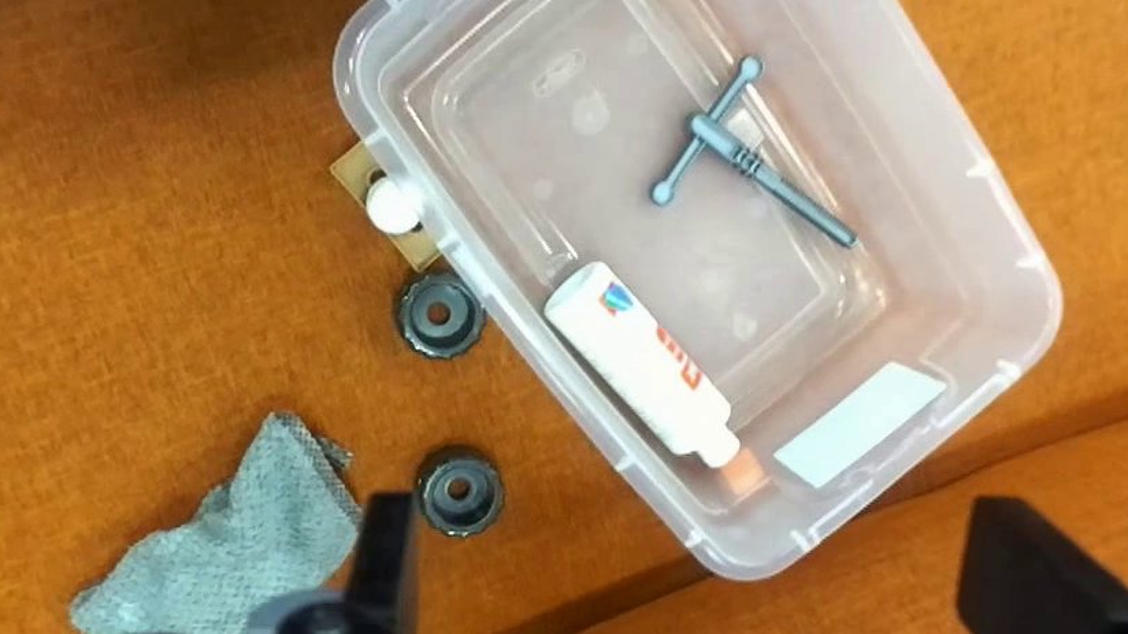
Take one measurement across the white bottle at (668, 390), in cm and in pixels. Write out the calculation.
Actual span ~ 16.7 cm
Endpoints: (565, 281), (733, 459)
Span in the image = sqrt((733 - 565)**2 + (459 - 281)**2) = 245 px
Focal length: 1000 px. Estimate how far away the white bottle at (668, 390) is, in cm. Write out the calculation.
Distance from the camera = focal length * actual span / span in the image = 1000 * 16.7 / 245 = 68.2 cm
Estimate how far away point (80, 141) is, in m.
0.613
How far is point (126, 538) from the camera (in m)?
0.651
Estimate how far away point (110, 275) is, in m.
0.626
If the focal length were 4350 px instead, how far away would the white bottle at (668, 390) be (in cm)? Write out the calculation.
Distance from the camera = focal length * actual span / span in the image = 4350 * 16.7 / 245 = 296.5 cm
